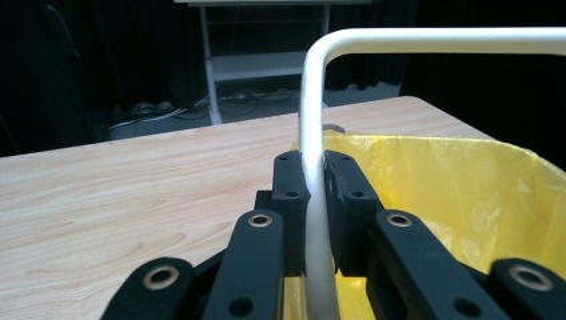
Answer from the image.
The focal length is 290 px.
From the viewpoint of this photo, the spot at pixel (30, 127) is 116.8 cm away.
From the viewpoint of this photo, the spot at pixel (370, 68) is 230.3 cm away.
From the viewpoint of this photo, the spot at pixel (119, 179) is 38.3 cm away.
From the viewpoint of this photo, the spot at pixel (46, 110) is 118.5 cm away.
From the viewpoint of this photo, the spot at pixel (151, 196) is 35.7 cm away.
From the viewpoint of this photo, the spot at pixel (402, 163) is 20.1 cm away.
